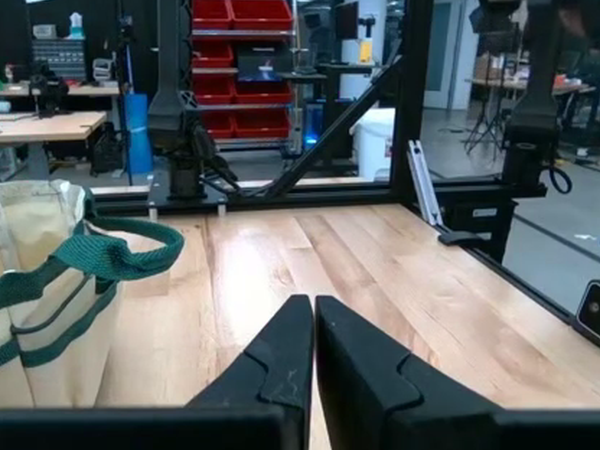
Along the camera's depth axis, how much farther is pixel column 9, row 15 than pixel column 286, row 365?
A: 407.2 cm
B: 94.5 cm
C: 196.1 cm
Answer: A
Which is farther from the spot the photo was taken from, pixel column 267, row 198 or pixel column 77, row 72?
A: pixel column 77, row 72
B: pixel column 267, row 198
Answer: A
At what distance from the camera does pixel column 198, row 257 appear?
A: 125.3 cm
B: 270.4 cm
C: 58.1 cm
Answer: C
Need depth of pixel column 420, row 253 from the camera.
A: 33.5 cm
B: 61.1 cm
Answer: B
